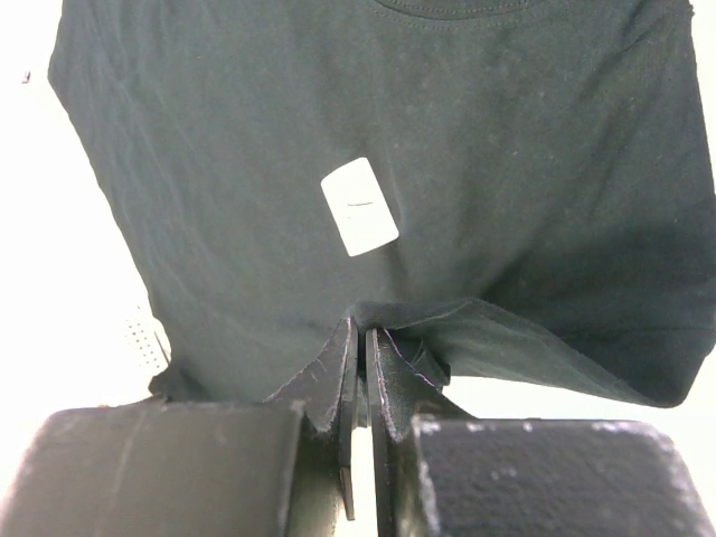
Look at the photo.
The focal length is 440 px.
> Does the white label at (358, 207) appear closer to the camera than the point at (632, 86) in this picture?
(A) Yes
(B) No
B
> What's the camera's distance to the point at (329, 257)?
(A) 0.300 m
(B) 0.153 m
A
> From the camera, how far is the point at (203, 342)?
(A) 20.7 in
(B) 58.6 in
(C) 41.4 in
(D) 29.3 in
A
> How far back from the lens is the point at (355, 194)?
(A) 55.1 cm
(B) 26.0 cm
B
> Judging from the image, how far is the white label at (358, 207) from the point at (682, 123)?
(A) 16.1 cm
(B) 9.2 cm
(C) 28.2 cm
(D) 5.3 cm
A
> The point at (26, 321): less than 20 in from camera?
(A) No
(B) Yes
A
